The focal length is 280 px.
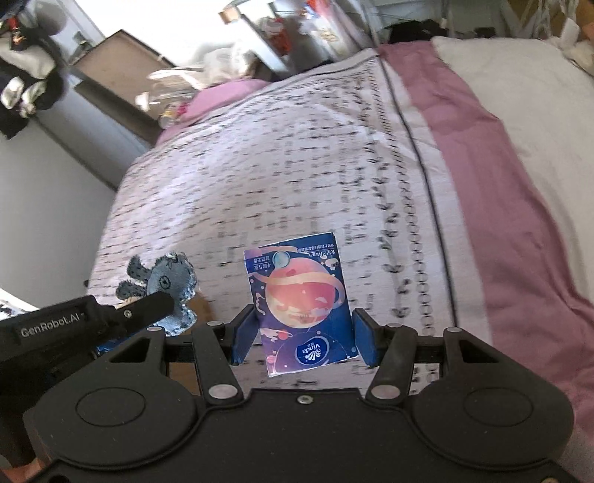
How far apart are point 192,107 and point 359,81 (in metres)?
0.511

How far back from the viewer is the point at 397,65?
428mm

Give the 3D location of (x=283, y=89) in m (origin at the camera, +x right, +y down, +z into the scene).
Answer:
(-0.047, -0.329, 0.524)

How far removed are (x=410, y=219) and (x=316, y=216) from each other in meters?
0.116

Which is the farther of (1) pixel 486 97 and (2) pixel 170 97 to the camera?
(2) pixel 170 97

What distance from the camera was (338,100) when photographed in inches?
17.50

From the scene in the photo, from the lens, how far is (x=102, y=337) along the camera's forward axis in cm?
10.0

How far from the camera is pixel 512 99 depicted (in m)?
0.314

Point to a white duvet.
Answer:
(527, 89)

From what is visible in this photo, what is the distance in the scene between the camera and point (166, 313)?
0.148 m

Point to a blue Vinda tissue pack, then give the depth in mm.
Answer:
(303,301), 130 mm

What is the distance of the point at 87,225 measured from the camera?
132.5cm

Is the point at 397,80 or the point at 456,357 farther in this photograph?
the point at 397,80

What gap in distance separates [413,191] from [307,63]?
86.4cm

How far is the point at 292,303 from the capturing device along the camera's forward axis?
13.0 centimetres

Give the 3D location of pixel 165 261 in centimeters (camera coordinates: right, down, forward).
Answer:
(-10.0, 1.2, 18.0)

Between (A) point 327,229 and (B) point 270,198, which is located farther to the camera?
(B) point 270,198

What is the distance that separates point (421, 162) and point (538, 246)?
0.182 m

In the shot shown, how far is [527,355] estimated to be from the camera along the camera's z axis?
0.173 meters

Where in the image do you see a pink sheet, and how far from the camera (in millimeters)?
[483,156], 272 millimeters
